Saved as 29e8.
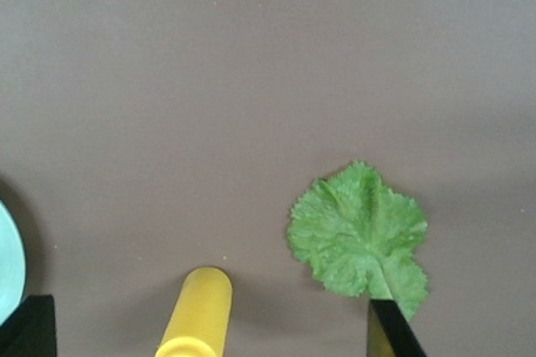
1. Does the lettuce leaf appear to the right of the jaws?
yes
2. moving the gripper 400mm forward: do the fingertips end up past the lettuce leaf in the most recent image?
yes
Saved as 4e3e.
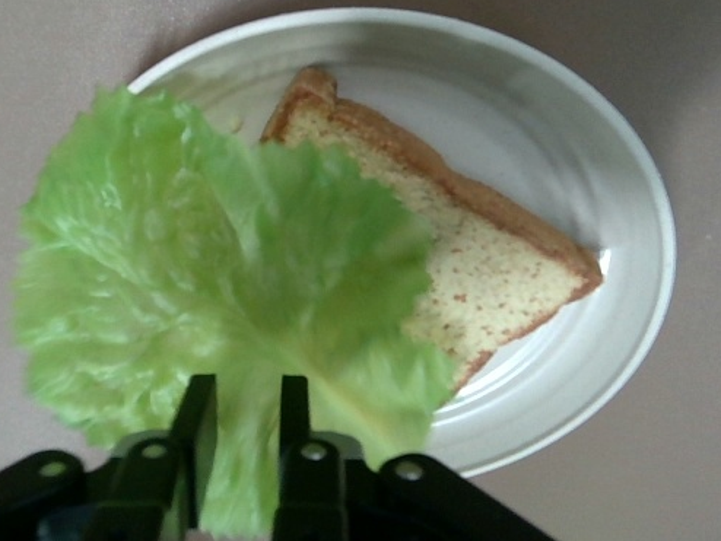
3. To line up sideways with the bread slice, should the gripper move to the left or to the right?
right
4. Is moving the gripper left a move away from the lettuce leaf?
no
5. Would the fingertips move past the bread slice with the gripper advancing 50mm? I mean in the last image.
yes
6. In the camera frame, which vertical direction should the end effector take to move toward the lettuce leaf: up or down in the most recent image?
up
